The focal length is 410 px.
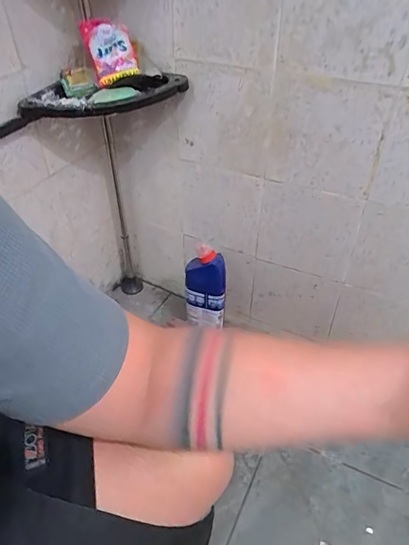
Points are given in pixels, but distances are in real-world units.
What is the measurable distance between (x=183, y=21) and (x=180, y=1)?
32 millimetres

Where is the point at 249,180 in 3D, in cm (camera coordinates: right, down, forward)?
(9.4, -19.3, 85.8)

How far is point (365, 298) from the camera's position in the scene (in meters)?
0.87

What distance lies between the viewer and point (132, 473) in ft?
1.26

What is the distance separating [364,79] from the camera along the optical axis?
0.65m

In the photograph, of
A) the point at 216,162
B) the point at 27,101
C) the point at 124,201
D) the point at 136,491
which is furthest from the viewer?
the point at 124,201

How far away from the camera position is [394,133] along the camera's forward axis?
63.9 centimetres

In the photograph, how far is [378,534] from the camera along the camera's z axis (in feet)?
2.37

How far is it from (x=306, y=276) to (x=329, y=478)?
40.9 cm

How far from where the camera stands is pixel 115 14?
834 millimetres

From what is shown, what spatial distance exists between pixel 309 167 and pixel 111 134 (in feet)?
1.50

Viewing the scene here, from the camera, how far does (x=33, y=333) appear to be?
0.877ft

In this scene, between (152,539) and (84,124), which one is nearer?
(152,539)

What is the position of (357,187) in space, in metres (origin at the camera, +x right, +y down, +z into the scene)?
(0.280, -0.155, 0.750)

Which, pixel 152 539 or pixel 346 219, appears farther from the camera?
pixel 346 219

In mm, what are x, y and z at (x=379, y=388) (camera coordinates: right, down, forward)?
(126, 83, 296)

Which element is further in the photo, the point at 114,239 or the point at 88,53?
the point at 114,239

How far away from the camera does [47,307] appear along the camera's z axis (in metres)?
0.27

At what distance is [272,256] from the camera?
0.94 m

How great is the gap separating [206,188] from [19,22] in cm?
46.2

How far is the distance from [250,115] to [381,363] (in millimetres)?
596

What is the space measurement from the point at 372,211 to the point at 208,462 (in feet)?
1.78

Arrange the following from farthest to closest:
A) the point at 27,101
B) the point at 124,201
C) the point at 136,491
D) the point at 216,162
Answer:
the point at 124,201, the point at 216,162, the point at 27,101, the point at 136,491
